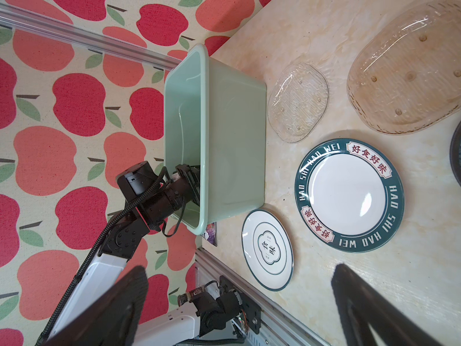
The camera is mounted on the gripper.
Q1. Counting pixel columns from the left edge, does the lettered plate seen at <350, 201> come before the middle column?
A1. No

Q2. If this image were split down the middle into two tiles, which tile would hold the lettered plate seen at <350, 201>, left or right?
A2. Right

